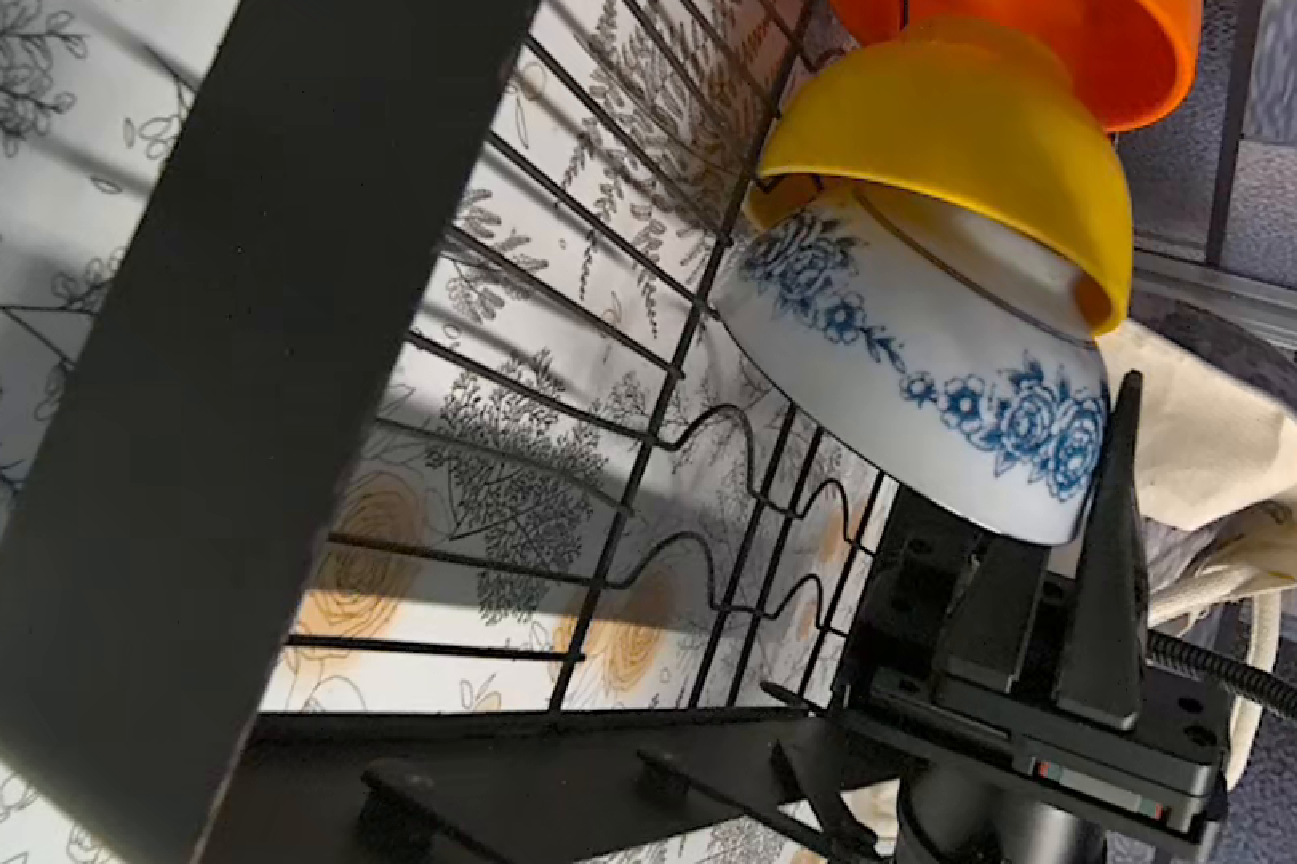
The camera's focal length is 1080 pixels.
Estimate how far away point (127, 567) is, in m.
0.125
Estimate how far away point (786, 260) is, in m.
0.259
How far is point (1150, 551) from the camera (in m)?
0.596
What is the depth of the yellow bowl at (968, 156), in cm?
26.9
